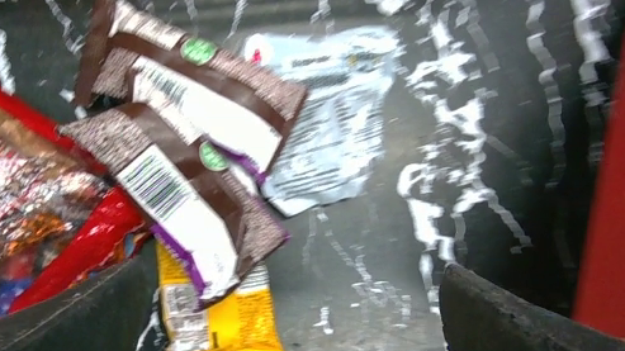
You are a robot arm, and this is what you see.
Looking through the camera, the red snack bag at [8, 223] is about 217 mm away.
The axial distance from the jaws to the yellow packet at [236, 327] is 37 mm.
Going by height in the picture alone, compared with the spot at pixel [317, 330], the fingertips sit higher.
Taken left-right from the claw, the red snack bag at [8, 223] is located 126 mm to the left.
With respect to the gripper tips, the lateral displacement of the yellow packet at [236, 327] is 29 mm to the left.
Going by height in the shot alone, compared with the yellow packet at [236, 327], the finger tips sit higher.
